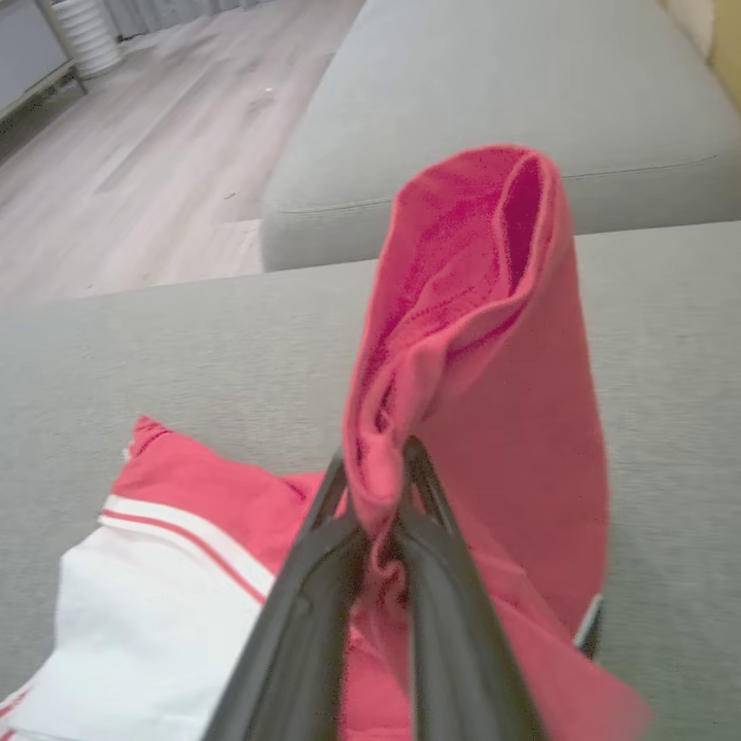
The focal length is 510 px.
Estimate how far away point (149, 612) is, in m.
0.232
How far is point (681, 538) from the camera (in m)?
0.218
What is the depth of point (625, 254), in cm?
35.2
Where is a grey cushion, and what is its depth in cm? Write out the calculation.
Location: (571, 78)
Endpoints: (292, 138), (722, 91)
Size in pixels = √((722 - 292)² + (138 - 91)²) = 433 px
Real size ≈ 50.5 cm
Depth = focal length × real size / size in pixels = 510 × 50.5 / 433 = 59.5 cm
